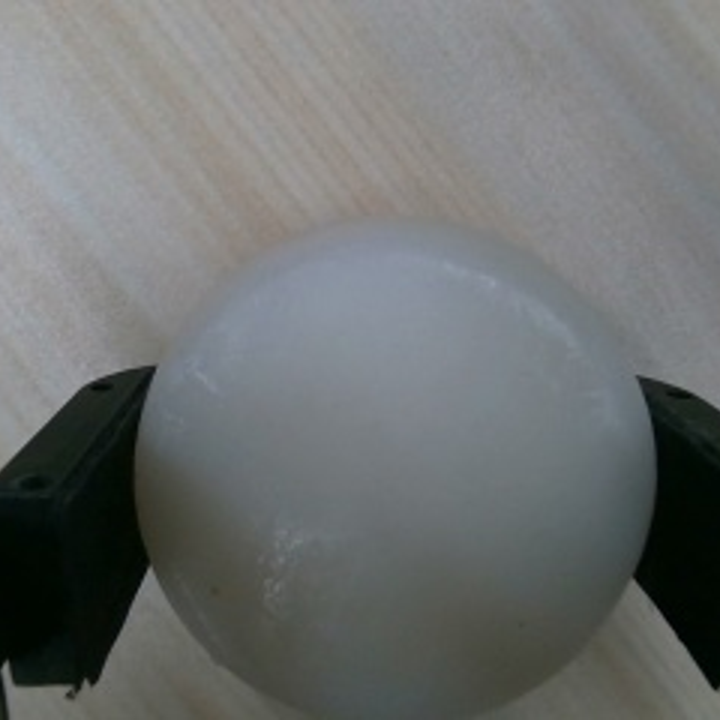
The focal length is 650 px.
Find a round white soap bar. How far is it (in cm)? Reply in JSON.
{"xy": [397, 481], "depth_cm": 7.4}
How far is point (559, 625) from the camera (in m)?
0.077
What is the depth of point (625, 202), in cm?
10.6
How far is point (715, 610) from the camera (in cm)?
7.2
